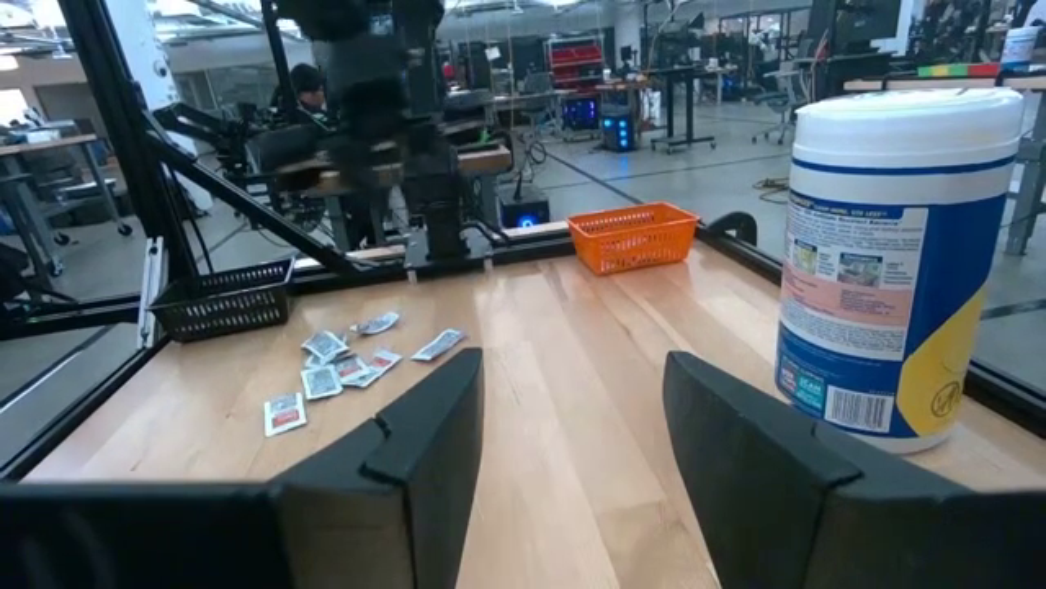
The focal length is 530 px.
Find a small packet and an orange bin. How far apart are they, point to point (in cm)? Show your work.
Small packet: pixel (285, 409), depth ~ 45.6 cm
Orange bin: pixel (630, 238), depth ~ 66.4 cm
Offset in the image plane ~ 37.8 cm
Depth offset = 66.4 - 45.6 = 20.8 cm
Distance = sqrt(offset in the image plane**2 + depth offset**2) = sqrt(37.8**2 + 20.8**2) = 43.1 cm
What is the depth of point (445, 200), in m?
0.71
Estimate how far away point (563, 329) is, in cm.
54.5
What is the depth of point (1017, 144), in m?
0.27
